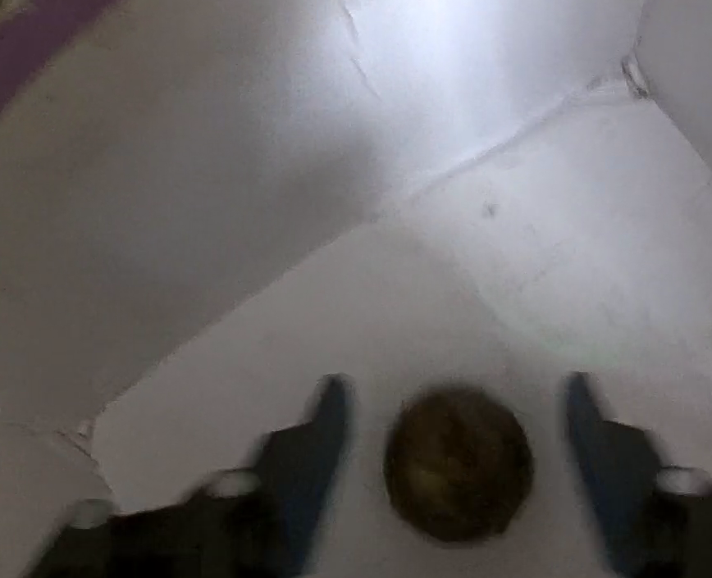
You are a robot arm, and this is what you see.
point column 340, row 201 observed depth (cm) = 14.6
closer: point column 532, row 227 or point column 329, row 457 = point column 329, row 457
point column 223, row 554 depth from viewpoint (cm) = 7.0
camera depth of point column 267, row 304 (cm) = 16.3
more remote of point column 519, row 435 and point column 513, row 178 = point column 513, row 178
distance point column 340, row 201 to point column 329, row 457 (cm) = 7.4
